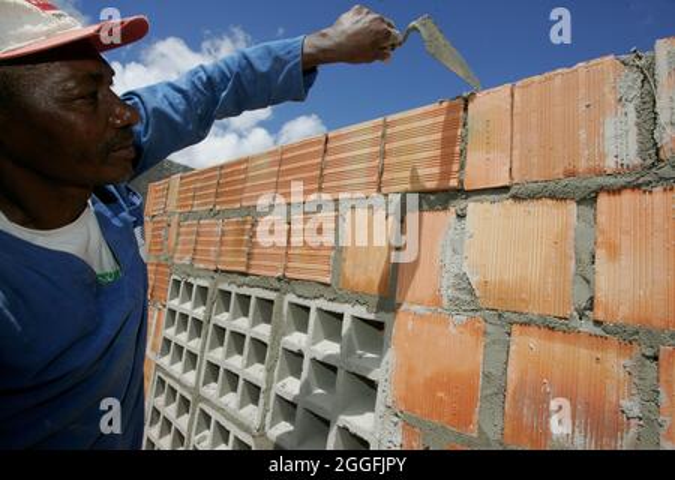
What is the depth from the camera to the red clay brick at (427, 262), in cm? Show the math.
Edges: (430, 210), (416, 304)
Actual span across the line of sight ≈ 26.8 cm
Apparent span = √((430 − 416)² + (304 − 210)²) = 95 px
Focal length ≈ 470 px
Distance = focal length × actual span / apparent span = 470 × 26.8 / 95 = 132.6 cm
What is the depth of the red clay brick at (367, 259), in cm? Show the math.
Edges: (370, 206), (366, 294)
Actual span across the line of sight ≈ 27.7 cm
Apparent span = √((370 − 366)² + (294 − 206)²) = 88 px
Distance = focal length × actual span / apparent span = 470 × 27.7 / 88 = 147.9 cm
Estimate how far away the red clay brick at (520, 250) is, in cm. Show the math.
Edges: (522, 200), (522, 312)
Actual span across the line of sight ≈ 26.3 cm
Apparent span = 312 − 200 = 112 px
Distance = focal length × actual span / apparent span = 470 × 26.3 / 112 = 110.4 cm
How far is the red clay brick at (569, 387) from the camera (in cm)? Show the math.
Edges: (505, 387), (629, 387)
Actual span across the line of sight ≈ 26.3 cm
Apparent span = 629 − 505 = 124 px
Distance = focal length × actual span / apparent span = 470 × 26.3 / 124 = 99.7 cm
